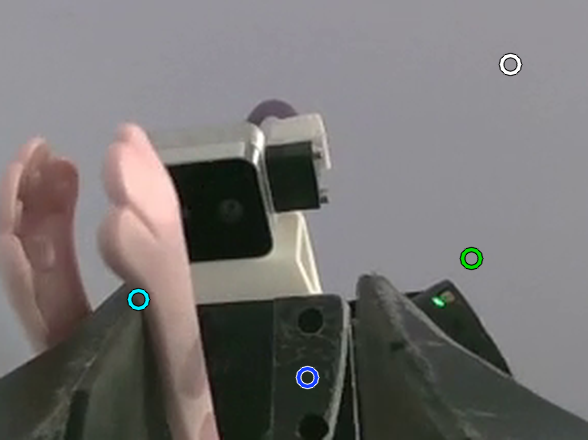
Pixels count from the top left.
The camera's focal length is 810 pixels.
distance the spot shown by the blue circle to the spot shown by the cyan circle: 11 cm
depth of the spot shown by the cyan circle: 12 cm
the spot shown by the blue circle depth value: 23 cm
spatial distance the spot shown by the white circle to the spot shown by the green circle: 18 cm
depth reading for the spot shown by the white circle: 75 cm
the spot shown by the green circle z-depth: 77 cm
